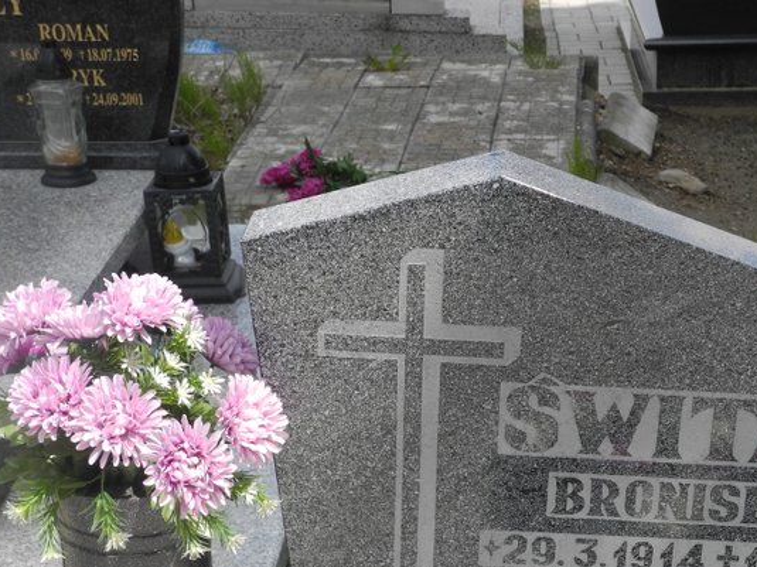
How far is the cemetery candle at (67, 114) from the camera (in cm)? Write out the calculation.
Edges: (50, 40), (70, 187)
Actual span ~ 30.9 cm
Span in the image = sqrt((70 - 50)**2 + (187 - 40)**2) = 148 px
Focal length ~ 1800 px
Distance = focal length * actual span / span in the image = 1800 * 30.9 / 148 = 375.8 cm
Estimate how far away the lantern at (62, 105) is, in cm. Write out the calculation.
Edges: (50, 40), (70, 187)
Actual span ~ 30.9 cm
Span in the image = sqrt((70 - 50)**2 + (187 - 40)**2) = 148 px
Distance = focal length * actual span / span in the image = 1800 * 30.9 / 148 = 375.8 cm
